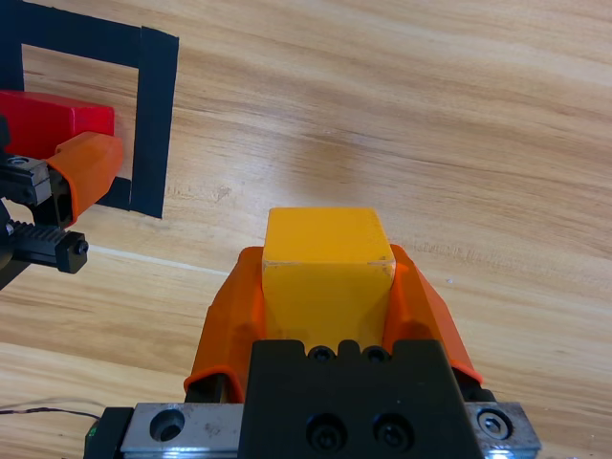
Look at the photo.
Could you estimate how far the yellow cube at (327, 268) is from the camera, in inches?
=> 4.6 in.
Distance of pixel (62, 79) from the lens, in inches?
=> 7.9 in.
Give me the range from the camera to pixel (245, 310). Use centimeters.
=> 11.0 cm.
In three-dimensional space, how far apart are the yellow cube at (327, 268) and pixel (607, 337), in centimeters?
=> 25.1 cm.
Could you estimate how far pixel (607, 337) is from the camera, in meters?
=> 0.256 m.
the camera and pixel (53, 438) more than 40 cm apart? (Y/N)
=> N.
